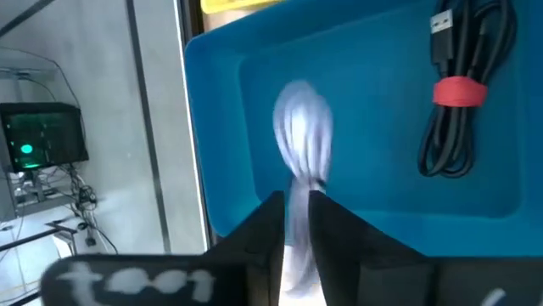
<question>Along the tool's pointing axis, how far past the tip is the blue tray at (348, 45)? Reply in plain English.</question>
<answer>6.1 inches in the pointing direction.</answer>
<question>Give the two-axis move, ignoring depth, that centers the gripper on the blue tray. Reply in plain English.</question>
<answer>Slide 2.1 inches right and 2.5 inches up.</answer>
